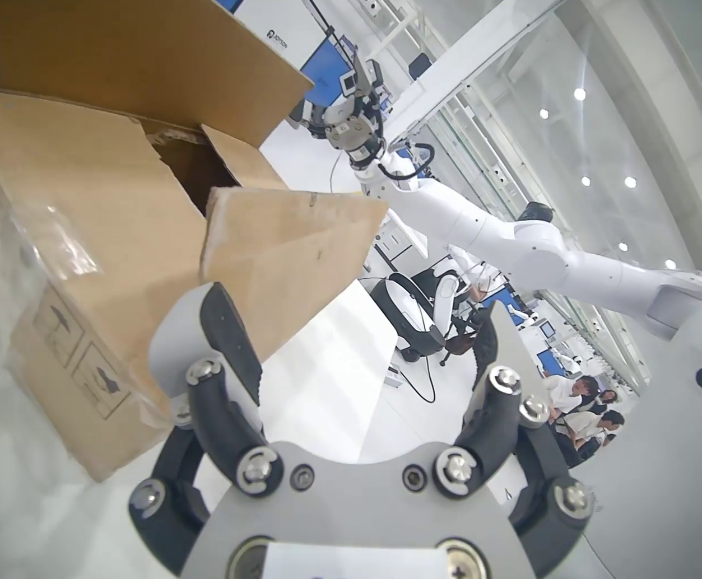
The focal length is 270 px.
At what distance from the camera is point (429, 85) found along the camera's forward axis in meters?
5.419

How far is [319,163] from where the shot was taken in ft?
11.099

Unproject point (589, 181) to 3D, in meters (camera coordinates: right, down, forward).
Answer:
(5.243, -2.401, 5.440)

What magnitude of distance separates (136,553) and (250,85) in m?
0.445

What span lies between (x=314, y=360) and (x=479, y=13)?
6940 millimetres

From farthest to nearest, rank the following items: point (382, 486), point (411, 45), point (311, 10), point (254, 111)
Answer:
point (411, 45), point (311, 10), point (254, 111), point (382, 486)

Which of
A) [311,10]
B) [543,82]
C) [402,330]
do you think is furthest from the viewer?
[543,82]

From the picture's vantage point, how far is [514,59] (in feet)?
16.199

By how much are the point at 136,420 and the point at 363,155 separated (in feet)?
1.375

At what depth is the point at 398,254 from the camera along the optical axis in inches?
139.04

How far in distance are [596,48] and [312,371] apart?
660.7 centimetres

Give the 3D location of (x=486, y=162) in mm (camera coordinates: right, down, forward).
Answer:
(3055, -2897, 5880)

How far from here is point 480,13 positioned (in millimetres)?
4400

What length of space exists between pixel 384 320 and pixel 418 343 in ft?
4.452

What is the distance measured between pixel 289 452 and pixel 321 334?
49.0 cm

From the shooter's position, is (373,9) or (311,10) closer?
(311,10)

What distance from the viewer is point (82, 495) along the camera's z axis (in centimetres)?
19.0

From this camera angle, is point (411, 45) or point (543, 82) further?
point (411, 45)

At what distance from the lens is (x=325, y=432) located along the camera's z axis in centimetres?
41.3

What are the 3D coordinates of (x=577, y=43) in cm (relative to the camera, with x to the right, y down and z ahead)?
(386.2, -423.3, 392.3)

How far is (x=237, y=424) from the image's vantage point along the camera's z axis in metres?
0.066

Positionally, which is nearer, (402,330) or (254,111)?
(254,111)

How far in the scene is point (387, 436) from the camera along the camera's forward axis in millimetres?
1554
